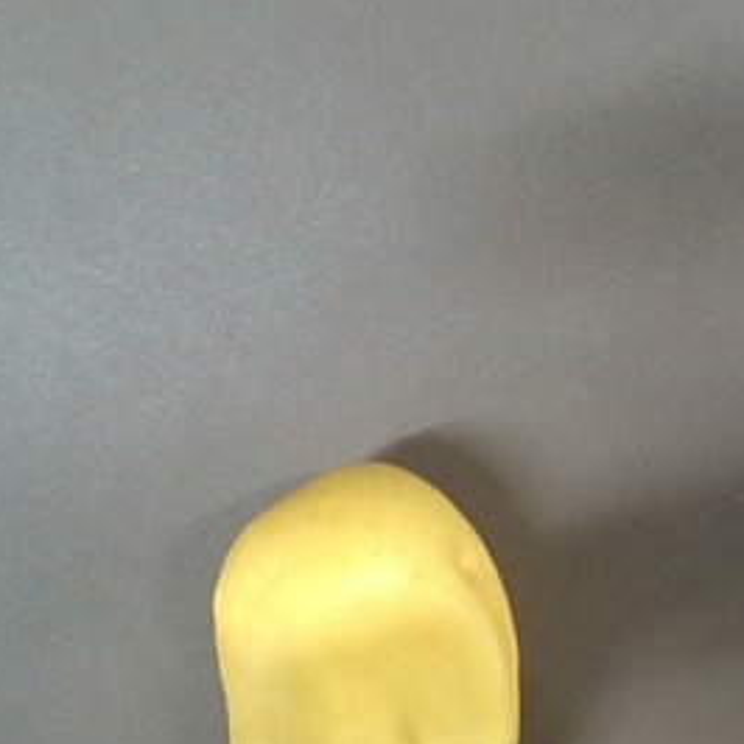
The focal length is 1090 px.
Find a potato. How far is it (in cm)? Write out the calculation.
Location: (370, 717)
Opposite edges: (227, 737), (522, 707)
Span in pixels = sqrt((522 - 227)^2 + (737 - 707)^2) = 297 px
Physical span ≈ 5.0 cm
Depth = focal length * physical span / span in pixels = 1090 * 5.0 / 297 = 18.4 cm
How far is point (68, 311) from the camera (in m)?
0.212
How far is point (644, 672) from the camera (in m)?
0.217
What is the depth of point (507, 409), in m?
0.210
